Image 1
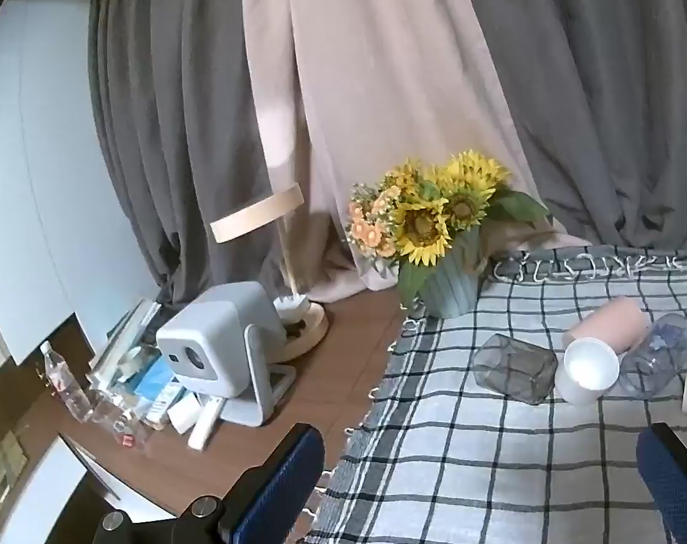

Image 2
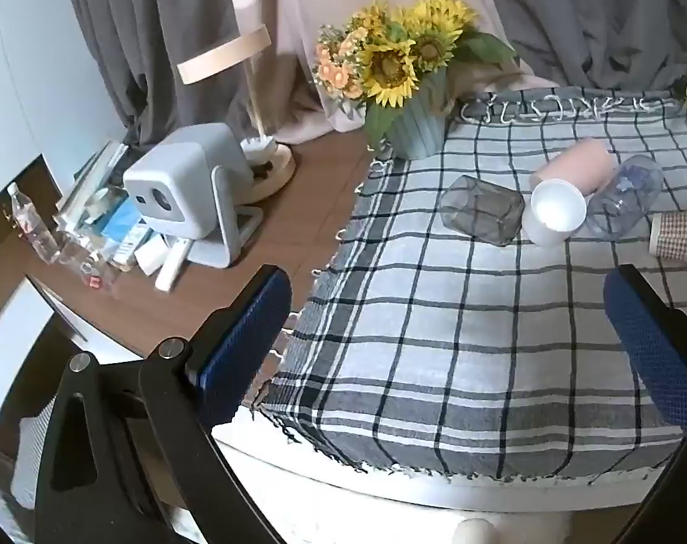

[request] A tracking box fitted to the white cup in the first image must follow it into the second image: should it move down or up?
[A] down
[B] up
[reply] B
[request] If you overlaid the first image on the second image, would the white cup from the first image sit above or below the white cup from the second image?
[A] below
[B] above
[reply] A
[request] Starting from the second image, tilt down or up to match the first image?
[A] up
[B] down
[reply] A
